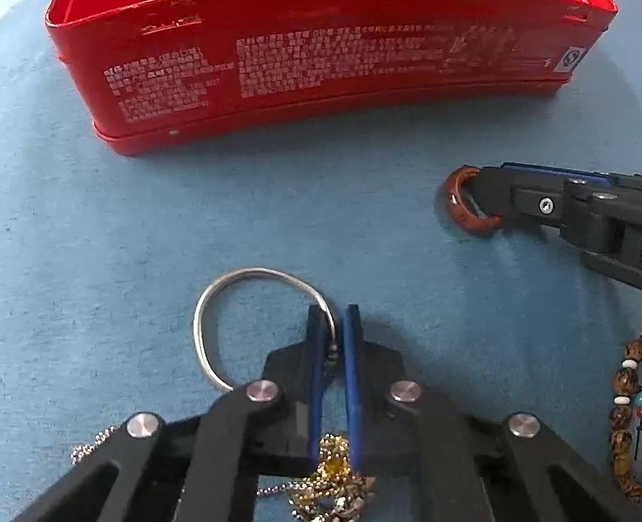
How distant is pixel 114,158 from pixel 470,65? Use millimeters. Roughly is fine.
about 133 mm
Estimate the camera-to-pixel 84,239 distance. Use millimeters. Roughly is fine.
about 112 mm
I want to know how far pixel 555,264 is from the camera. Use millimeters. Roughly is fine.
about 127 mm
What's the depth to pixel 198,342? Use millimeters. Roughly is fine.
about 106 mm
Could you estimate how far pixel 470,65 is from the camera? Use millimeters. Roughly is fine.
about 116 mm
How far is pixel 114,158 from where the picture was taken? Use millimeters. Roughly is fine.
about 122 mm
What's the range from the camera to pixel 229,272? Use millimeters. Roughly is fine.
about 113 mm
